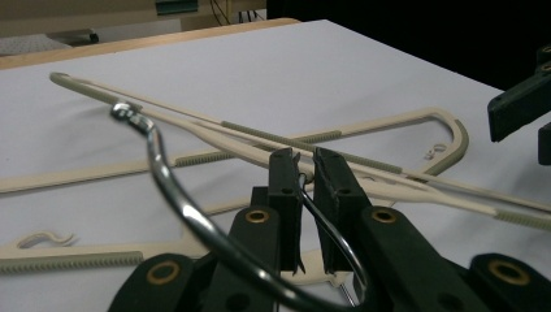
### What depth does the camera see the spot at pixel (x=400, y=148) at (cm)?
roughly 26.0 cm

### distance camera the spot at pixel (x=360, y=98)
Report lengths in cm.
roughly 32.7 cm

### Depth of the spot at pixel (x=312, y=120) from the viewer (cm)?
roughly 28.3 cm

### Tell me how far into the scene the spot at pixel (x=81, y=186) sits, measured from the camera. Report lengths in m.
roughly 0.192 m

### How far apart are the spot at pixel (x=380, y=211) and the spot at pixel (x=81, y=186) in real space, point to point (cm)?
roughly 19.9 cm

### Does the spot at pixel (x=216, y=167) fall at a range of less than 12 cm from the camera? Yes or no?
no

